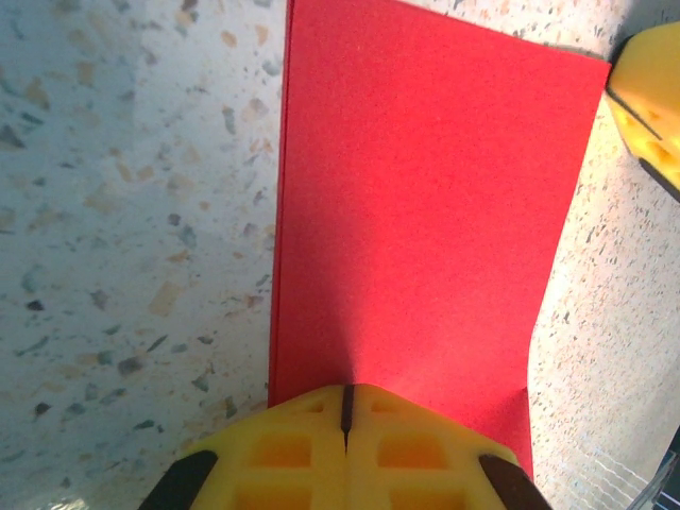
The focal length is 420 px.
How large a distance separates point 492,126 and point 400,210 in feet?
0.096

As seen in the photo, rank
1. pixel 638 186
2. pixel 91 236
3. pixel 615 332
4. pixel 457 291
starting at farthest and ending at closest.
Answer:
pixel 615 332 → pixel 638 186 → pixel 457 291 → pixel 91 236

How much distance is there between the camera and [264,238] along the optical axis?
0.222 ft

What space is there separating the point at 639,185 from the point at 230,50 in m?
0.161

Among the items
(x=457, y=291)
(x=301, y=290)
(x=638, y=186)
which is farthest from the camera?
(x=638, y=186)

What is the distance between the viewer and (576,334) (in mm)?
168

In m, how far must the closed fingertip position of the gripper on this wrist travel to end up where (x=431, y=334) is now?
0.027

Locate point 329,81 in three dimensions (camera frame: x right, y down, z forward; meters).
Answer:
(-0.002, -0.027, 0.065)

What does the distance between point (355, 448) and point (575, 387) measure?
0.169 metres

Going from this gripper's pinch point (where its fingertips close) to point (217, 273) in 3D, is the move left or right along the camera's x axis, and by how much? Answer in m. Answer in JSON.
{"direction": "left", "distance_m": 0.020}

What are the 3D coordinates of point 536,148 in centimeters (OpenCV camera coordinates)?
(4.8, -2.6, 10.1)

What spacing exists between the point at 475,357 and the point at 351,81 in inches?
3.33

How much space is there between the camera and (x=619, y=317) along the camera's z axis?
0.638ft

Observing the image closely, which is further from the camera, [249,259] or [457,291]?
[457,291]

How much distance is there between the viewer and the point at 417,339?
0.326ft

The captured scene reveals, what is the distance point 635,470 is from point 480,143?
1.431 ft

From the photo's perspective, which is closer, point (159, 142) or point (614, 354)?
point (159, 142)

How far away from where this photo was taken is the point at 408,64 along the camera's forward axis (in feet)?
0.236

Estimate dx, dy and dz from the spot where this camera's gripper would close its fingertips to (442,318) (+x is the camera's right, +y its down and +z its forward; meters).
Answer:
(0.024, -0.018, 0.009)

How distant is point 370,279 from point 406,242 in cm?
1.1

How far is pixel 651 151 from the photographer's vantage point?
124 millimetres

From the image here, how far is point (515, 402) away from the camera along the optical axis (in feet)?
0.464

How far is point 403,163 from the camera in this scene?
7.9 centimetres

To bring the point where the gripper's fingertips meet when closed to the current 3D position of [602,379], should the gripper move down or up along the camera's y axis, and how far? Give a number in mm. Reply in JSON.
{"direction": "down", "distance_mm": 31}

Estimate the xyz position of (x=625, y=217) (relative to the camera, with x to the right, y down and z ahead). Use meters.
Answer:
(0.109, -0.014, 0.157)

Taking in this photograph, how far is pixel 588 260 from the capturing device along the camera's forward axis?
0.489 ft
